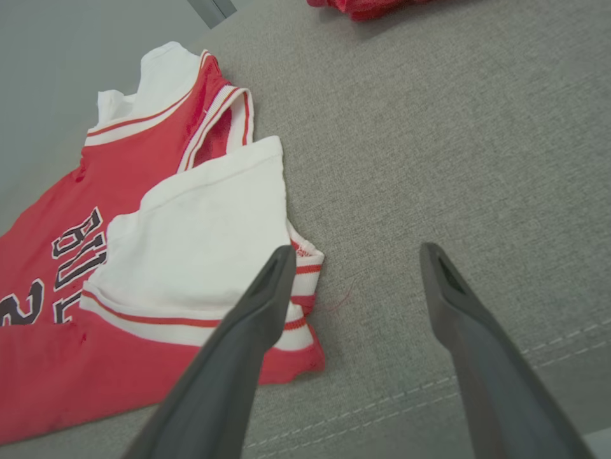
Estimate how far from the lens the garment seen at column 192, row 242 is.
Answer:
Around 7.1 inches.
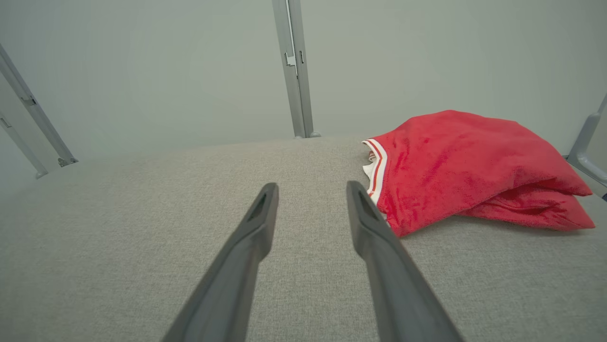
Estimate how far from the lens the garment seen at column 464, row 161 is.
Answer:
Around 9.8 inches.
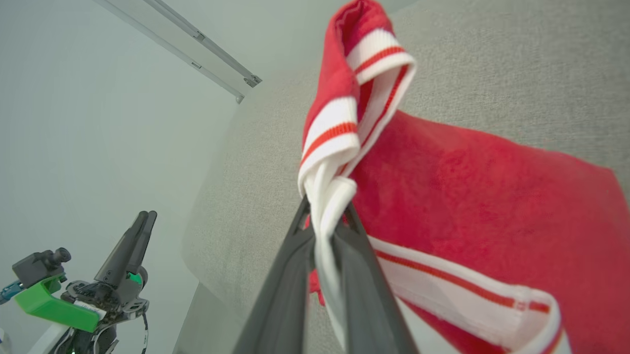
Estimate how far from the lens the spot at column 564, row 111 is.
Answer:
Around 5.8 inches.
